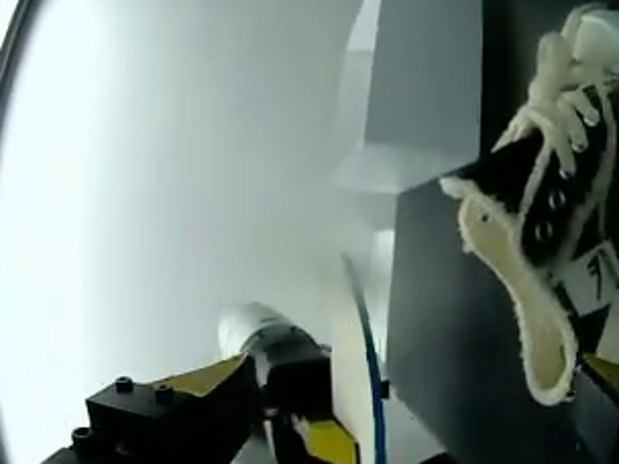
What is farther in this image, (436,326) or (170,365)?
(170,365)

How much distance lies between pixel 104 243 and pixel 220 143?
0.641 metres

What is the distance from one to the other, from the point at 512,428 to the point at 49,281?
1874mm

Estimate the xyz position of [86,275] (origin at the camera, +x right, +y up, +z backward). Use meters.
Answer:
(-0.962, -0.186, -1.651)

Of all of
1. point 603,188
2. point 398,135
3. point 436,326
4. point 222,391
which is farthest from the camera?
point 436,326

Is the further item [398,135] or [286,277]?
[286,277]

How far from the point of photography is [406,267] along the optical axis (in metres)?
0.753

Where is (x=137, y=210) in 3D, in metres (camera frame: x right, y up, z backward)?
(-0.715, 0.080, -1.672)

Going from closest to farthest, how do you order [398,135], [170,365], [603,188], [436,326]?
[603,188] → [398,135] → [436,326] → [170,365]

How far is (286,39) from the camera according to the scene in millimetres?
1726

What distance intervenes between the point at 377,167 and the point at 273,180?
1.138 metres

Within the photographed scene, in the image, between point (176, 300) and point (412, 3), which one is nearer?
point (412, 3)

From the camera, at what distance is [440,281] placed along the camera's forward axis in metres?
0.574

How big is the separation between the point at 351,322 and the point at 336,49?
67.96 inches

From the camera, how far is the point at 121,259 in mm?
1662

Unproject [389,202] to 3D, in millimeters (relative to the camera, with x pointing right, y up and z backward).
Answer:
(329, 122, -1744)

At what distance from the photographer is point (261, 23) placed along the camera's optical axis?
67.80 inches

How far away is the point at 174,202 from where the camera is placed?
1.679 m

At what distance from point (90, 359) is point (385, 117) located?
67.04 inches

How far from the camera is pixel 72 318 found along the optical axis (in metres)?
1.639

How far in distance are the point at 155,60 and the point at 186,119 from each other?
1.077 feet

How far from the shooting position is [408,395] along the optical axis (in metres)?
0.690

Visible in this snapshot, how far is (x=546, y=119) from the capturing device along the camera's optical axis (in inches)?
7.77
